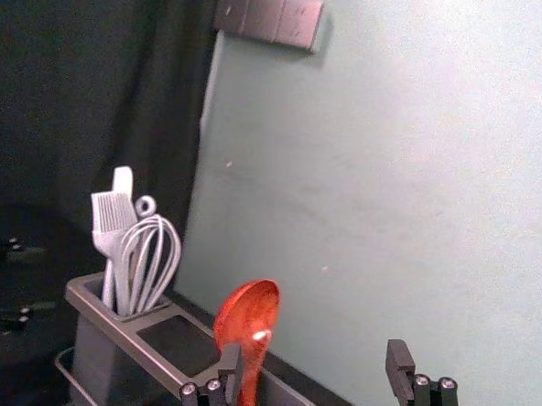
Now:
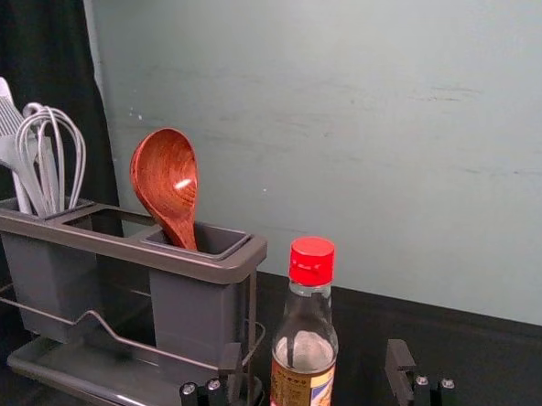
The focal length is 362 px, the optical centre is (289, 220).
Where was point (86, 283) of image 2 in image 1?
[138, 374]
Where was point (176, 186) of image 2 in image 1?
[254, 335]
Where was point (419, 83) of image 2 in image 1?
[516, 218]
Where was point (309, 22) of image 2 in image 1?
[417, 127]
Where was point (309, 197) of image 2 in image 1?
[367, 291]
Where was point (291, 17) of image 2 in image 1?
[400, 118]
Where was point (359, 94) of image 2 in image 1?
[448, 209]
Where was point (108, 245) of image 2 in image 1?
[172, 381]
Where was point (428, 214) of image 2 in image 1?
[489, 351]
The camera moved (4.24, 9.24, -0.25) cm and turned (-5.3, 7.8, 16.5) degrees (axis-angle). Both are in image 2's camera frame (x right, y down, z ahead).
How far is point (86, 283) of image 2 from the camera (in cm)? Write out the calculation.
Same point in image 1: (138, 374)
Lens distortion: small
With the camera's turn undone = (138, 374) rotated by (5.3, -7.8, -16.5) degrees = (132, 388)
Disparity in y = 388 - 283 = 105 px
Pixels from centre = 388 - 220 = 168 px
Depth = (focal length × move down - pixels from centre × move ahead) / disparity = (362 × 9.24 - 168 × (-0.25)) / 105 = (3344.88 - (-42)) / 105 = 3386.88 / 105 = 32.3 cm
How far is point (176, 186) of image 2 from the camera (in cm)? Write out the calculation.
Same point in image 1: (254, 335)
Lens distortion: small
With the camera's turn undone = (254, 335) rotated by (5.3, -7.8, -16.5) degrees = (235, 313)
Disparity in y = 313 - 186 = 127 px
Pixels from centre = 313 - 220 = 93 px
Depth = (focal length × move down - pixels from centre × move ahead) / disparity = (362 × 9.24 - 93 × (-0.25)) / 127 = (3344.88 - (-23.25)) / 127 = 3368.13 / 127 = 26.5 cm
